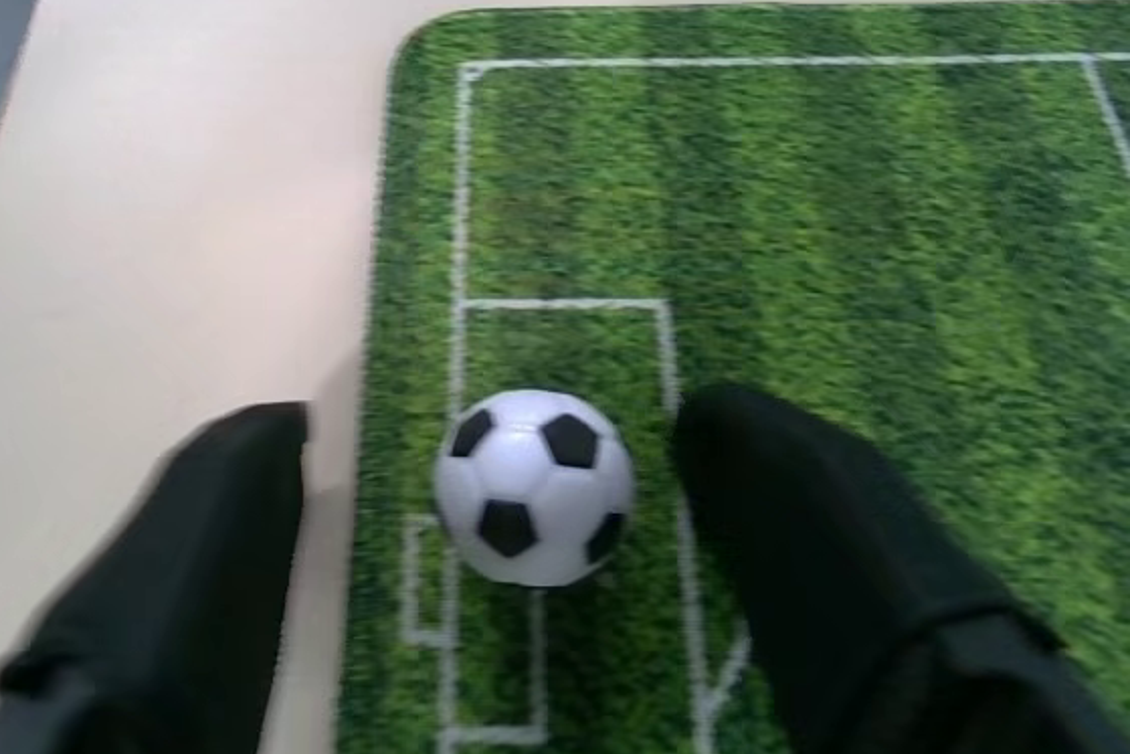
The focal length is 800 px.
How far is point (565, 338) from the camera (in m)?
0.11
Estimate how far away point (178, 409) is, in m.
0.11
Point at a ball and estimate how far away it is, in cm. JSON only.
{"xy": [534, 486], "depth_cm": 8.5}
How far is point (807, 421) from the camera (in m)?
0.09
